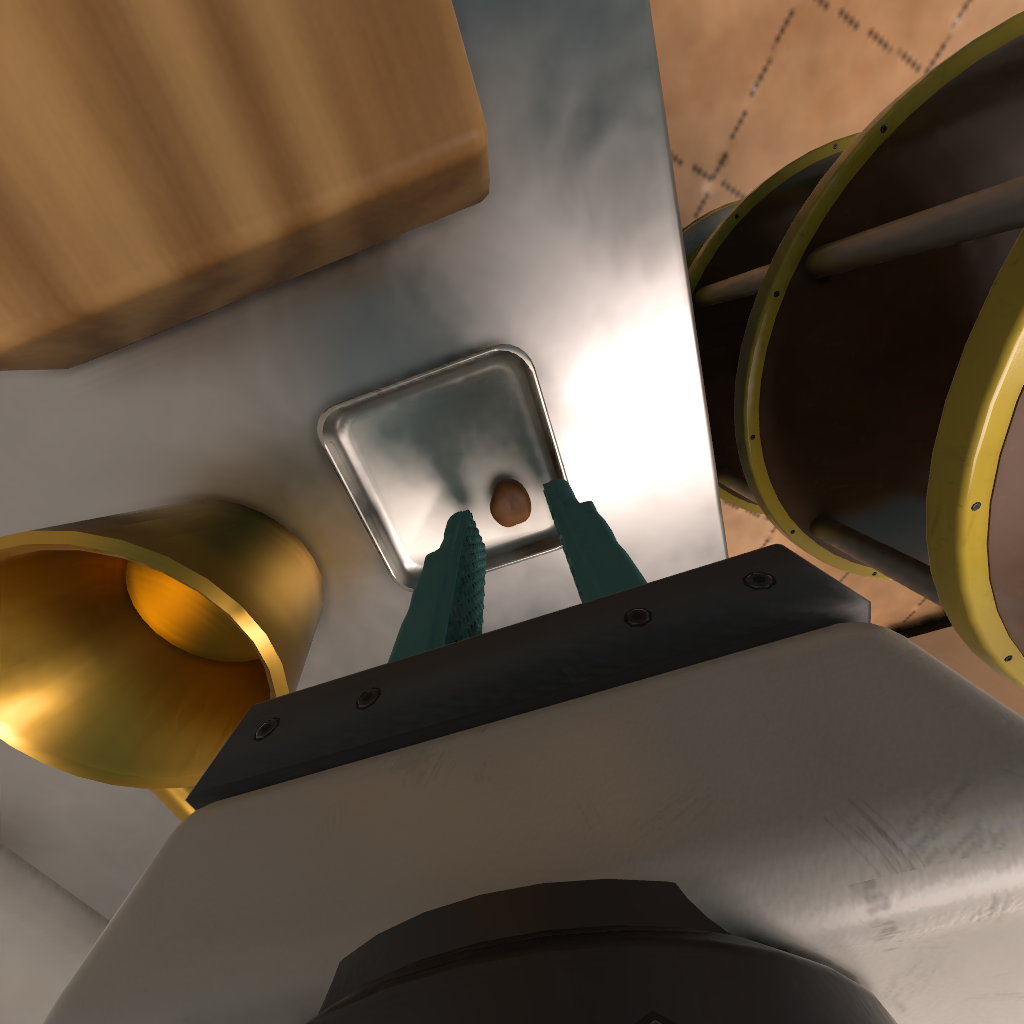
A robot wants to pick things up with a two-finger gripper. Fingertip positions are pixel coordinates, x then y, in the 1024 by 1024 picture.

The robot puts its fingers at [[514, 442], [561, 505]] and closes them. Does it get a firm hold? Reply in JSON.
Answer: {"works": false, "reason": "slips"}

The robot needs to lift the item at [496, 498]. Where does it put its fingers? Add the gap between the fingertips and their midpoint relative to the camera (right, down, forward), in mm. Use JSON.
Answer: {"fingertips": [[470, 499], [547, 492]], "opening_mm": 43, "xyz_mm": [-2, -9, 216]}

